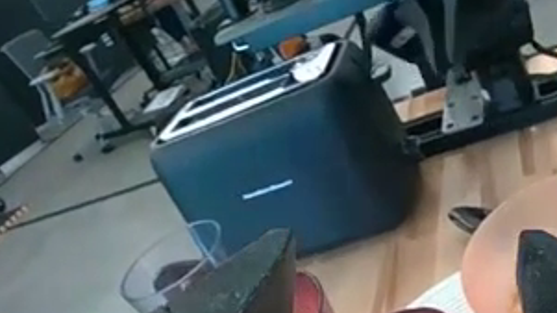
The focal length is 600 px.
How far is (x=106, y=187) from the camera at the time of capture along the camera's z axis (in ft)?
13.51

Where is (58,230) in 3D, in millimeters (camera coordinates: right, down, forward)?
(-1333, 454, 3870)

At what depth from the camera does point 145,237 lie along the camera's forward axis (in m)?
3.15

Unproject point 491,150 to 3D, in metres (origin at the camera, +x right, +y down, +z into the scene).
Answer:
(0.234, -0.006, 0.637)

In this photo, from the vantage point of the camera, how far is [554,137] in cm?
59.7

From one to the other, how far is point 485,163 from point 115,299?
238.2 centimetres

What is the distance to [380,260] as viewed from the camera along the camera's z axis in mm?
579

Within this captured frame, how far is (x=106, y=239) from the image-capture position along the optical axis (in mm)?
3387

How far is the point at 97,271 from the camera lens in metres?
3.08

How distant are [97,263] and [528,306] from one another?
128.43 inches

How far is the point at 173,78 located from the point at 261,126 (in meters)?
4.73

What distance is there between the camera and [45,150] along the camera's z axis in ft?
18.52

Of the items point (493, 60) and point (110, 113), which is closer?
point (493, 60)

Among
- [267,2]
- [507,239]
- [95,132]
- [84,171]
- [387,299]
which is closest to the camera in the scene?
[507,239]

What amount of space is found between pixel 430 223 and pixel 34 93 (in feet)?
17.74

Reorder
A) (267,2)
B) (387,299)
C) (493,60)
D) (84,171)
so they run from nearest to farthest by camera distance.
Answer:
1. (387,299)
2. (493,60)
3. (267,2)
4. (84,171)

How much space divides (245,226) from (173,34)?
4823mm

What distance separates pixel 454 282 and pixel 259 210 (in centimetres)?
21.1

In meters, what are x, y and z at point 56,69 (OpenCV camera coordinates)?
(-1.705, -0.677, 4.895)

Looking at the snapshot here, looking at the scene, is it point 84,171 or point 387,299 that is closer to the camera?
point 387,299

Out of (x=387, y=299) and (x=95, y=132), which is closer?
(x=387, y=299)

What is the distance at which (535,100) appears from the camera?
636mm

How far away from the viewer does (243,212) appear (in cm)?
62.1
